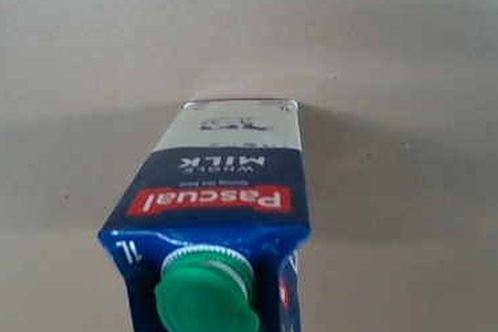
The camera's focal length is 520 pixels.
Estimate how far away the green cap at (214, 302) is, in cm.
16.4
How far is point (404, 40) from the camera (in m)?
0.324
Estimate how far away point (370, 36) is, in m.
0.323
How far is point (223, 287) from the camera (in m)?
0.156
